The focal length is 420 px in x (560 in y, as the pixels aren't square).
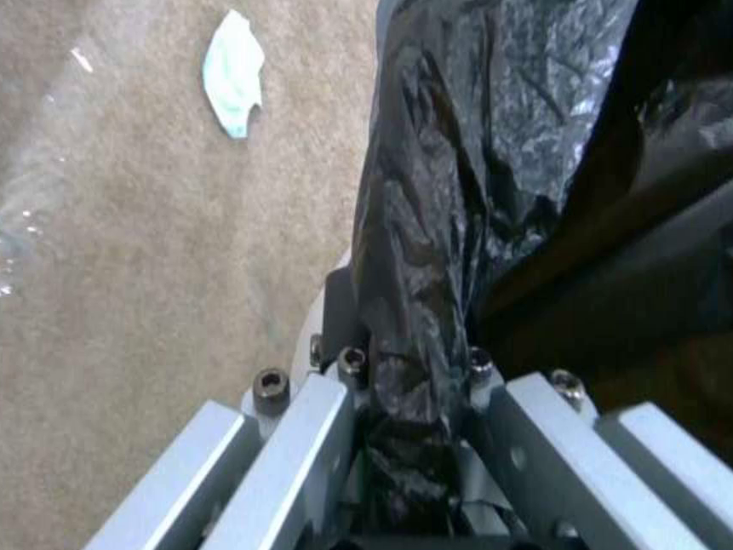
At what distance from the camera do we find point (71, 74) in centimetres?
39.7

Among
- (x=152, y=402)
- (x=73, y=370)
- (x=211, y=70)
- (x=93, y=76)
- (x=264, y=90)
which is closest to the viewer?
(x=73, y=370)

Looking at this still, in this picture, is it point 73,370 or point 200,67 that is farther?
point 200,67

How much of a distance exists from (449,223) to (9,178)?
0.41m

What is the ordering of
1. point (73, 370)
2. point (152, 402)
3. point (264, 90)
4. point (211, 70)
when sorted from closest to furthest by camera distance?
1. point (73, 370)
2. point (152, 402)
3. point (211, 70)
4. point (264, 90)

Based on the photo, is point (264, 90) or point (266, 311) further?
point (264, 90)

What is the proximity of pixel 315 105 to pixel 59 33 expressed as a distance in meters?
0.32

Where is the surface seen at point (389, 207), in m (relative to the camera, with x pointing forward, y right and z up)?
(0.110, 0.006, 0.013)

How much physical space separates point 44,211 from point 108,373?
0.404ft

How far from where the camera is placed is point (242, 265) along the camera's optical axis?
0.47 meters

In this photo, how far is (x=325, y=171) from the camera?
0.59 meters

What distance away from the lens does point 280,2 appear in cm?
61.5

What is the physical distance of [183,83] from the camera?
1.557ft

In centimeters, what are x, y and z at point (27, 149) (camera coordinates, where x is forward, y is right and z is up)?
(35.8, -30.7, 8.5)

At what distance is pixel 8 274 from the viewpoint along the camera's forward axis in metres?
0.33

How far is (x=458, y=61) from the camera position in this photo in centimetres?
11.1

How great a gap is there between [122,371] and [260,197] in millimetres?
216

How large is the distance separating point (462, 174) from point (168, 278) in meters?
0.38

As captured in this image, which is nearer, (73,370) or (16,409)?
(16,409)

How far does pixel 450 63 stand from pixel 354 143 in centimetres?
54.3

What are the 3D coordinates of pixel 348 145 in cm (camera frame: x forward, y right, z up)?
(63.2, -2.8, 14.9)

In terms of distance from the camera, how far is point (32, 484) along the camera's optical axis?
309 mm

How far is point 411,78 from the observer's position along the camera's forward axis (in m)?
0.11
